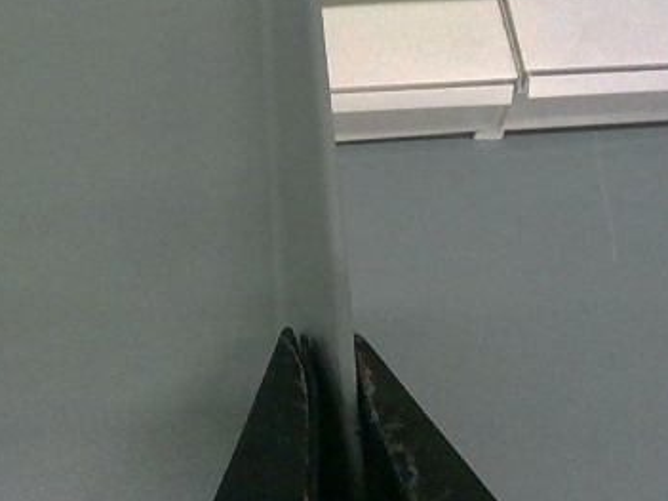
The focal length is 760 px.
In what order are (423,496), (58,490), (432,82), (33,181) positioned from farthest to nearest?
(432,82) → (33,181) → (58,490) → (423,496)

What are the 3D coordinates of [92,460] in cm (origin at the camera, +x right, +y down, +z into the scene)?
(-3.2, 2.8, 10.1)

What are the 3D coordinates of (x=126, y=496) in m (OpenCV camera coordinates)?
(-0.027, 0.032, 0.099)

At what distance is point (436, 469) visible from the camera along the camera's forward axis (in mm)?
77

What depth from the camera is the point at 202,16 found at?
133mm

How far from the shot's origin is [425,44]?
38.77 inches

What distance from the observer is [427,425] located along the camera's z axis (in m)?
0.08

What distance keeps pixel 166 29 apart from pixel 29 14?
2.6cm

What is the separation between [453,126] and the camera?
1090 millimetres

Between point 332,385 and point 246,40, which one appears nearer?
point 332,385

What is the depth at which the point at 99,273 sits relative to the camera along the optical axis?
11.2 cm

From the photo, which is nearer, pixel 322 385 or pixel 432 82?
pixel 322 385

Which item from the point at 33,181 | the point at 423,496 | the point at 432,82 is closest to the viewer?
the point at 423,496

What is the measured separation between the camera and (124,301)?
0.11 meters

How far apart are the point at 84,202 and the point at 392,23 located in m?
0.94

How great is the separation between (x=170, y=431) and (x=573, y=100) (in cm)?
101.0

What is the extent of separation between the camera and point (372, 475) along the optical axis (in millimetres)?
77

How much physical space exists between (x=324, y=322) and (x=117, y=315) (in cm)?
3.4

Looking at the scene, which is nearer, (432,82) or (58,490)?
(58,490)

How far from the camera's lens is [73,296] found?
0.363 ft

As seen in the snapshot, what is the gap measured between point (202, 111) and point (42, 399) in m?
0.05

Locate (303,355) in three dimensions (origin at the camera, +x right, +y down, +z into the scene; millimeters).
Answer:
(-4, 12, 89)
